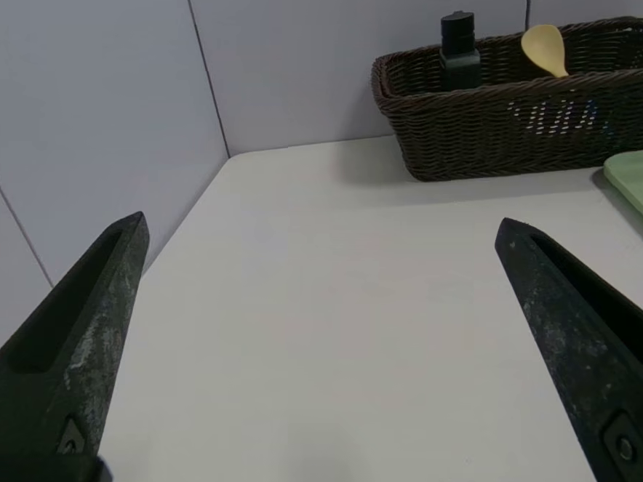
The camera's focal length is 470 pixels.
| the black bottle at (460,47) distance from lens | 47 centimeters |
| the point at (390,53) distance from lens | 60 centimeters |
| the point at (102,370) distance from lens | 9 centimeters |
| the point at (322,160) distance from lens | 61 centimeters |
| the point at (417,372) distance from lens | 29 centimeters |
